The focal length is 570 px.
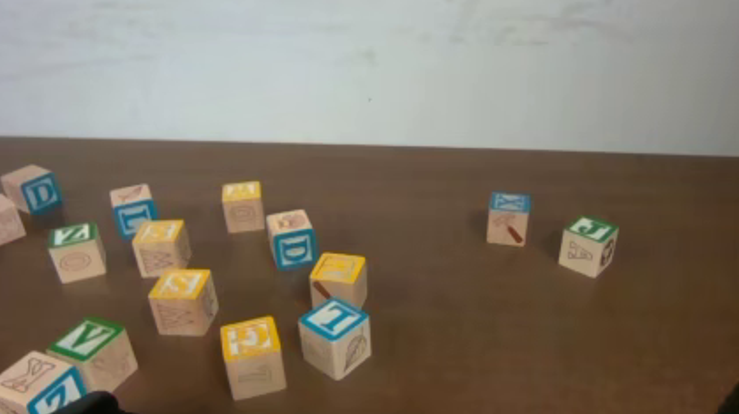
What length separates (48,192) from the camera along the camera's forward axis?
0.533 m

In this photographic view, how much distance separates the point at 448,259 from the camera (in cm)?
44.3

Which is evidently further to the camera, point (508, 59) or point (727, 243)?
point (508, 59)

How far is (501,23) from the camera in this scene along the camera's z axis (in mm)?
569

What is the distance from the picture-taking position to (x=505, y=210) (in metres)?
0.452

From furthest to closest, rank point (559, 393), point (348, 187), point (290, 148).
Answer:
1. point (290, 148)
2. point (348, 187)
3. point (559, 393)

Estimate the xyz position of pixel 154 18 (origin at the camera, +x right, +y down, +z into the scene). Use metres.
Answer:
(-0.222, -0.196, 0.610)

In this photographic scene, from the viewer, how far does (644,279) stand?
0.412 m

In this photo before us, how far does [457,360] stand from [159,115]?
0.474 metres

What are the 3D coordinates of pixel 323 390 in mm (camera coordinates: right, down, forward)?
(-26, 105, 328)

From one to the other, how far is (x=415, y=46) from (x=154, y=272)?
0.337m

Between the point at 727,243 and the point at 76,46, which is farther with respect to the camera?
the point at 76,46

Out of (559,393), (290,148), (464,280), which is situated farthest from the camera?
(290,148)

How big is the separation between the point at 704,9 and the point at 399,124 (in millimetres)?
323

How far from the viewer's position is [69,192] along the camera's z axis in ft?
1.857

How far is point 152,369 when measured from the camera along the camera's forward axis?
1.146ft

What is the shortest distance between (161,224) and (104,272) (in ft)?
0.191

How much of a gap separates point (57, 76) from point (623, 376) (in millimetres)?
643

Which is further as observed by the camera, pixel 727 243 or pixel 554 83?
pixel 554 83

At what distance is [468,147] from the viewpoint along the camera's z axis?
63.8 cm

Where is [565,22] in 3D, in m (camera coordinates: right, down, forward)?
(0.195, -0.184, 0.561)

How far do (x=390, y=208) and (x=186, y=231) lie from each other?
0.578 ft

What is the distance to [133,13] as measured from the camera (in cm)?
61.1
